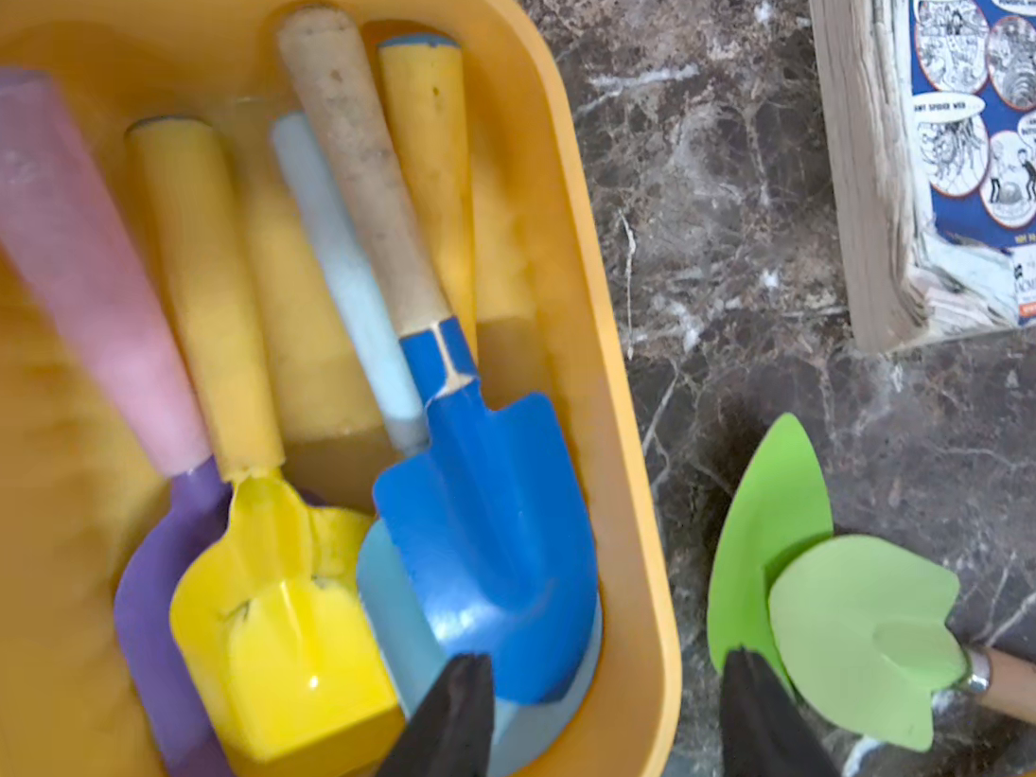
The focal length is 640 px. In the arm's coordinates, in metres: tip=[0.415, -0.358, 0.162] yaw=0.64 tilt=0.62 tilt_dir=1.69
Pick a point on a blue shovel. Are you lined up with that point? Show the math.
Blue shovel: pixel (486, 514)
Spot straight below the gripper: (494, 520)
Offset right in the picture: about -0.003 m
Offset up in the picture: about 0.002 m
Picture right, in the arm's axes = (cos(yaw), sin(yaw)) = (cos(0.64), sin(0.64)) = (0.802, 0.597)
Picture up, in the arm's axes = (-sin(yaw), cos(yaw)) = (-0.597, 0.802)
Move = offset right * picture right + offset up * picture up = -0.003 * (0.802, 0.597) + 0.002 * (-0.597, 0.802) = (-0.004, 0.000) m
Goal = tip + move = (0.415, -0.358) + (-0.004, 0.000) = (0.411, -0.358) m
Distance to move = sqrt((-0.004)^2 + 0.000^2) = 0.004 m
Lined up (within 0.02 m)? 0.004 < 0.02, so yes
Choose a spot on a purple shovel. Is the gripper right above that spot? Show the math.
Purple shovel: pixel (0, 124)
Spot straight below the gripper: (494, 520)
Offset right in the picture: about -0.115 m
Offset up in the picture: about 0.095 m
Picture right, in the arm's axes = (cos(yaw), sin(yaw)) = (cos(0.64), sin(0.64)) = (0.802, 0.597)
Picture up, in the arm's axes = (-sin(yaw), cos(yaw)) = (-0.597, 0.802)
Move = offset right * picture right + offset up * picture up = -0.115 * (0.802, 0.597) + 0.095 * (-0.597, 0.802) = (-0.149, 0.008) m
Goal = tip + move = (0.415, -0.358) + (-0.149, 0.008) = (0.266, -0.350) m
Distance to move = sqrt((-0.149)^2 + 0.008^2) = 0.149 m
Lined up (within 0.02 m)? 0.149 >= 0.02, so no
